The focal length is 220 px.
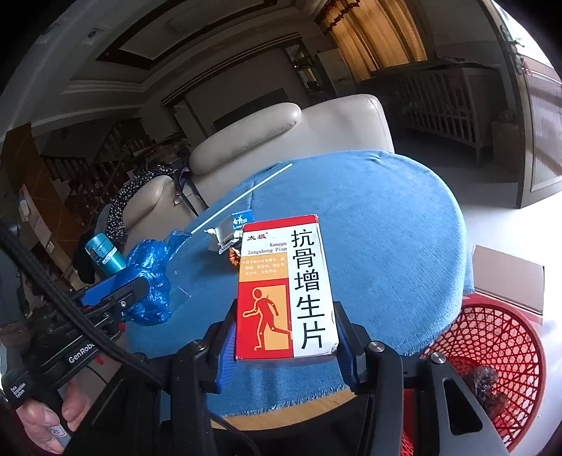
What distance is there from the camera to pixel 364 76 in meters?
2.873

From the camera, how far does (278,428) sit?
16.1cm

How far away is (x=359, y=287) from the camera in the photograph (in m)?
0.258

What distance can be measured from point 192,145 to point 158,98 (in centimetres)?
153.9

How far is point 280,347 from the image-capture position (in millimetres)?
85

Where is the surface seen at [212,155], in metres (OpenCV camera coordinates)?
(-0.296, -0.376, 0.791)

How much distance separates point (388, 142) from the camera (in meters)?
0.826

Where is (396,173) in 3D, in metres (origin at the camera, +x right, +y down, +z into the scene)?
(0.256, -0.171, 0.428)

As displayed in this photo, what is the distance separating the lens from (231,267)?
0.425 metres

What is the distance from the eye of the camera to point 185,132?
12.848 ft

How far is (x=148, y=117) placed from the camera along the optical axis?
3533mm

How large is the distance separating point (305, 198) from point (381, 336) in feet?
1.284

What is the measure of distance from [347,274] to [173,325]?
13.00 inches

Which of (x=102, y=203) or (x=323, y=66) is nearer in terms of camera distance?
(x=102, y=203)

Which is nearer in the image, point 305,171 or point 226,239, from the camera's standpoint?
point 226,239

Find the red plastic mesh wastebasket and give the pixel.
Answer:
(492, 337)

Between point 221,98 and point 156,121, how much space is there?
1.597m

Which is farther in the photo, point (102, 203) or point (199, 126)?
point (199, 126)
